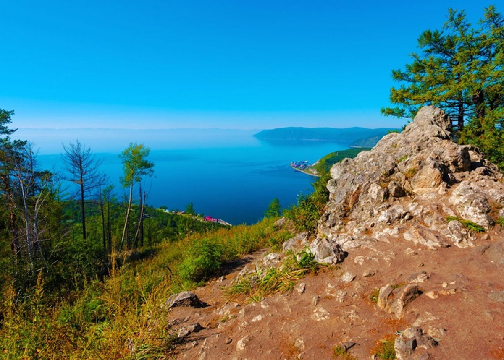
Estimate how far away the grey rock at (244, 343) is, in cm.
365.6
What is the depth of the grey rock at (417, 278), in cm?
396.3
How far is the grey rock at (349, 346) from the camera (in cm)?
310.0
